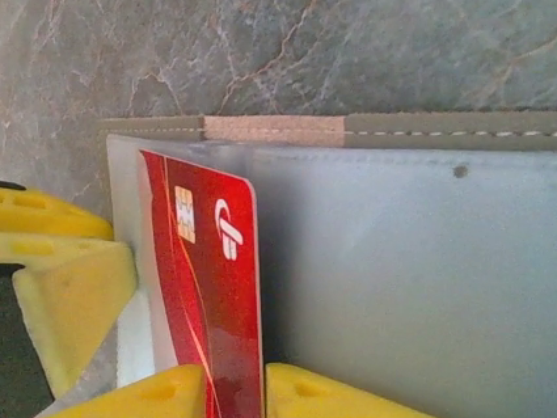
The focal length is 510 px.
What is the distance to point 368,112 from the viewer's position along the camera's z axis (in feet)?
0.28

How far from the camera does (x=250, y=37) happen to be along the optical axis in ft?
0.34

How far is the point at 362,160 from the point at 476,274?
0.080 feet

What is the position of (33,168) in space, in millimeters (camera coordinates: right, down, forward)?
(-109, -18, 218)

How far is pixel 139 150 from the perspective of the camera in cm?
13.2

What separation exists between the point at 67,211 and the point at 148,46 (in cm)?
6.2

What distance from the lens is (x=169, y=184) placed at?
4.30 inches

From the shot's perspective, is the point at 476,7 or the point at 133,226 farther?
the point at 133,226

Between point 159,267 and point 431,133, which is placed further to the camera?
point 159,267

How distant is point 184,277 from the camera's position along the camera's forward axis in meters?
0.11

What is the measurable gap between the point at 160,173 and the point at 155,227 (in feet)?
0.05

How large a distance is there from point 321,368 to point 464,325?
0.101 feet

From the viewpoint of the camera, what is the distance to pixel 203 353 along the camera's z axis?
0.357 ft

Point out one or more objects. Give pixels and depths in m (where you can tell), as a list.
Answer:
- red credit card (216, 279): 0.097 m
- clear sleeves (425, 279)
- card holder (464, 126): 0.075 m

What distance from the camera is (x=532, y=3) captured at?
0.214 ft

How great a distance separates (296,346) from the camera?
0.330 feet

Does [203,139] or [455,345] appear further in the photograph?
[203,139]

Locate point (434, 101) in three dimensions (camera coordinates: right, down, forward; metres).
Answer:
(0.023, -0.016, 0.078)
